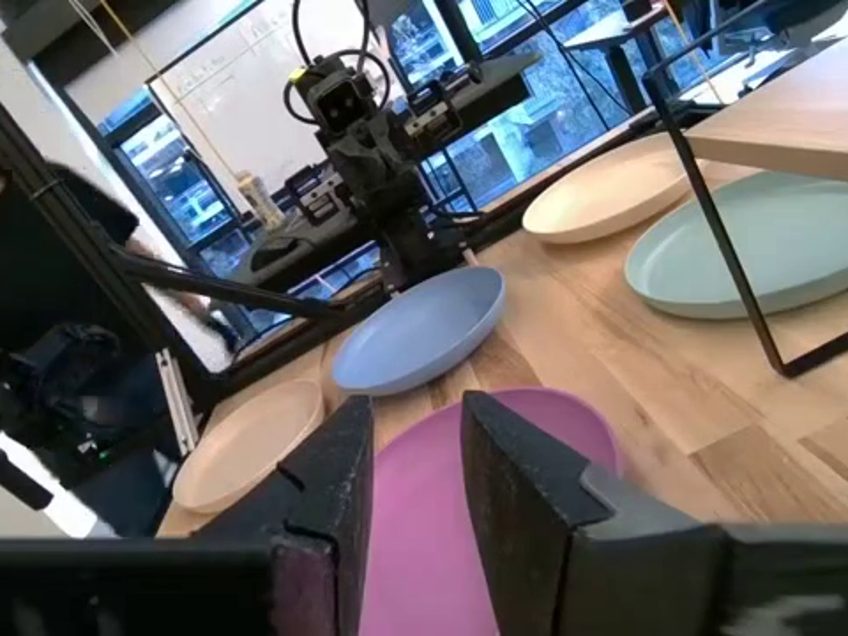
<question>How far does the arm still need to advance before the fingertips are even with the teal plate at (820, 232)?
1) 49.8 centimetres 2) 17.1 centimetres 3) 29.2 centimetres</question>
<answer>3) 29.2 centimetres</answer>
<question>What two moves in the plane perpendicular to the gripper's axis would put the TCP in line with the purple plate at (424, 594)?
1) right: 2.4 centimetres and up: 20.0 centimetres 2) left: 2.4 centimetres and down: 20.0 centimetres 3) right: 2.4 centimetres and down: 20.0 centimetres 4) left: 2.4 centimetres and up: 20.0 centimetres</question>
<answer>3) right: 2.4 centimetres and down: 20.0 centimetres</answer>
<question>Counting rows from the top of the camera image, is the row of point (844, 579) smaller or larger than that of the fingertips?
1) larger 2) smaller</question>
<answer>1) larger</answer>
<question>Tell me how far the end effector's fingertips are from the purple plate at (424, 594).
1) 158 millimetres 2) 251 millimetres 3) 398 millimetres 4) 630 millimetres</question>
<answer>2) 251 millimetres</answer>
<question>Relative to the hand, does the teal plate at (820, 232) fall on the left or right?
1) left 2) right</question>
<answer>2) right</answer>
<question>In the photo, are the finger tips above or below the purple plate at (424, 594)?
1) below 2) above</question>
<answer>2) above</answer>
